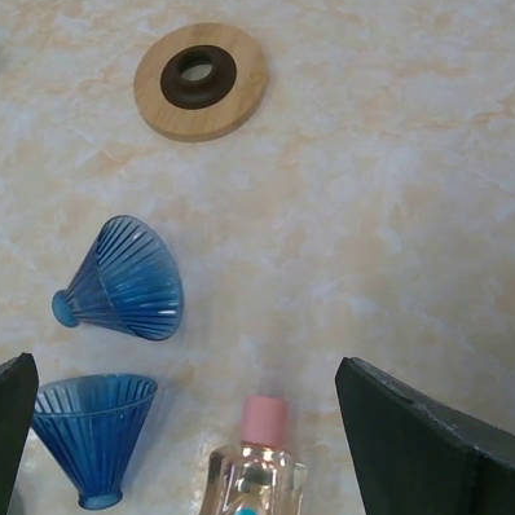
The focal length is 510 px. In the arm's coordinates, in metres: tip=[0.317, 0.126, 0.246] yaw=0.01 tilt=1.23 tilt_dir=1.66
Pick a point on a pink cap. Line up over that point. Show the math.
Pink cap: at (264, 422)
Going straight down, the gripper lands at: (249, 432)
Error right in the picture: about 0.010 m
Error up in the picture: about 0.006 m
Picture right, in the arm's axes = (cos(yaw), sin(yaw)) = (cos(0.01), sin(0.01)) = (1.000, 0.010)
Picture up, in the arm's axes = (-sin(yaw), cos(yaw)) = (-0.010, 1.000)
Move = error right * picture right + error up * picture up = 0.010 * (1.000, 0.010) + 0.006 * (-0.010, 1.000) = (0.010, 0.006) m
New position = tip + move = (0.317, 0.126) + (0.010, 0.006) = (0.327, 0.132) m
Distance to move = sqrt(0.010^2 + 0.006^2) = 0.012 m
Lined up before moving (within 0.02 m)? 0.012 < 0.02, so yes
